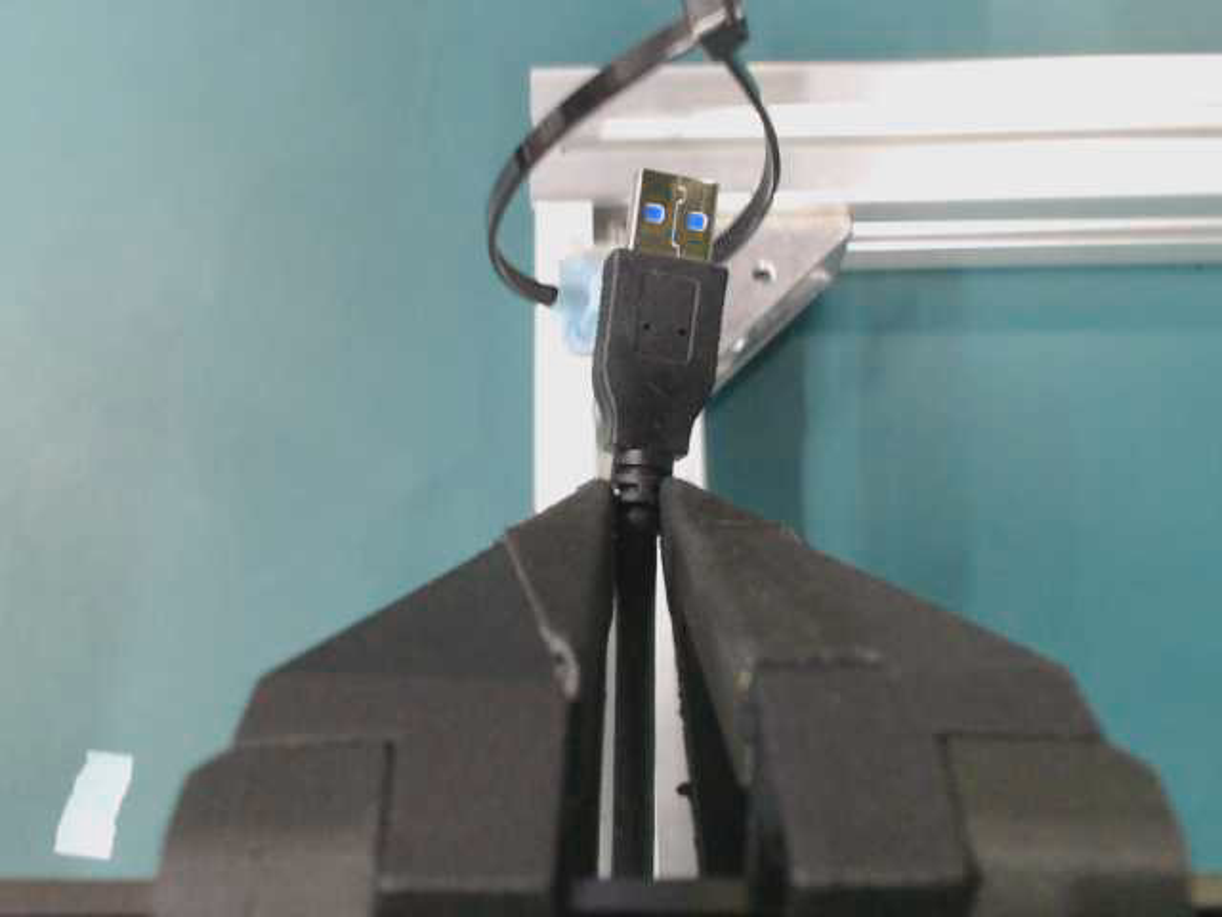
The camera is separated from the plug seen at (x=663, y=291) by six inches.
